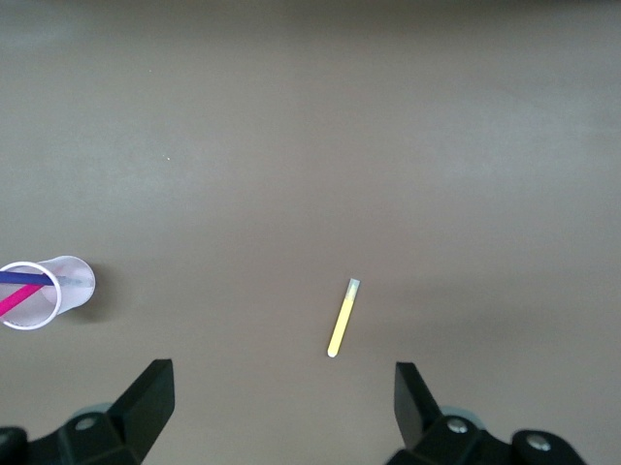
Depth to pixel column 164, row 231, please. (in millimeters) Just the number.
592
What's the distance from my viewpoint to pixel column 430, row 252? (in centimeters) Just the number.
62.5
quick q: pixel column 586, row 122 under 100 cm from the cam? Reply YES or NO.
YES
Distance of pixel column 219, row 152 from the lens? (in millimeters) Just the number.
591
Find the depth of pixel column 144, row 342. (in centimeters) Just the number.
60.0
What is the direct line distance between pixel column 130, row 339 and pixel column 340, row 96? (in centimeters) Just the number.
51.5
